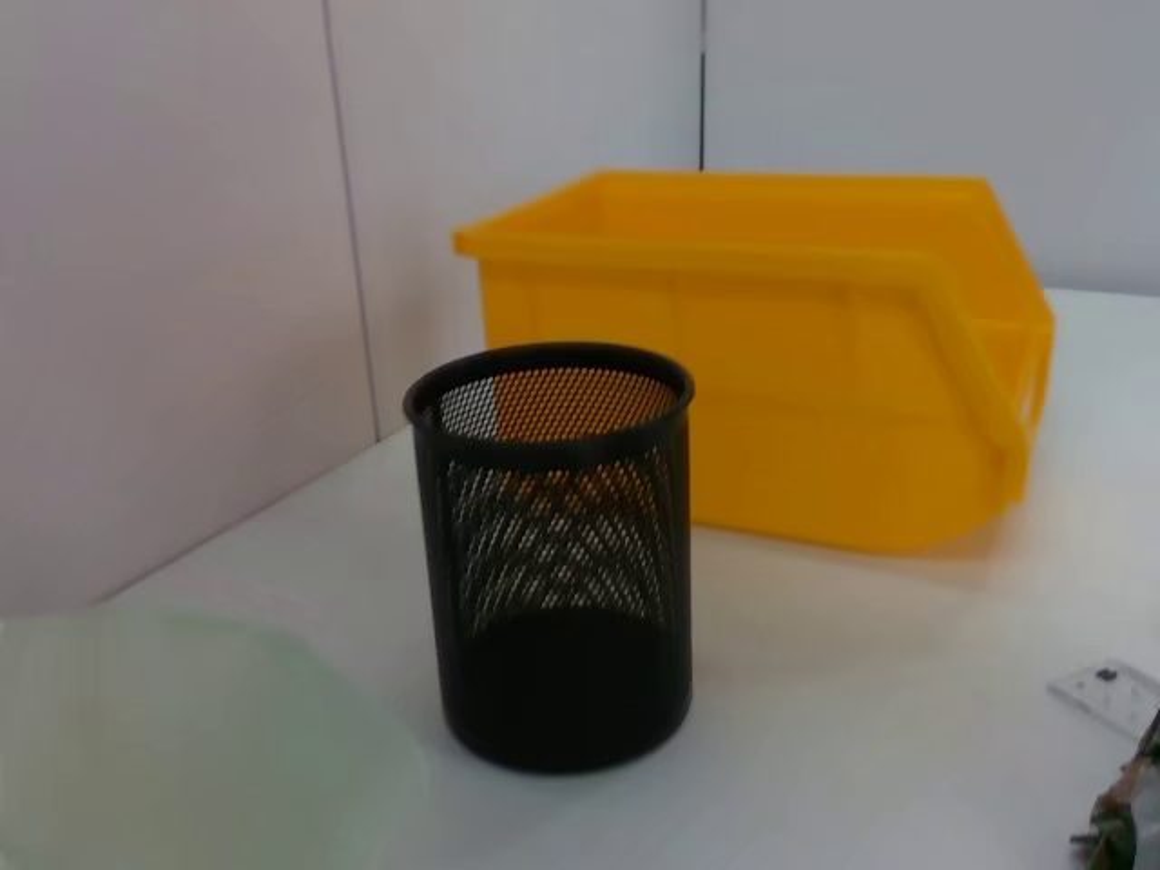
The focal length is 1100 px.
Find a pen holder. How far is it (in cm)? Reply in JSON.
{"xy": [553, 553], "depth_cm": 29.2}
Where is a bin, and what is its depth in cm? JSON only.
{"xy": [778, 347], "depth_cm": 39.6}
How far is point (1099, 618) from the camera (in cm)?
37.8
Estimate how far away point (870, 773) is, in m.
0.31
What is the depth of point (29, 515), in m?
0.39
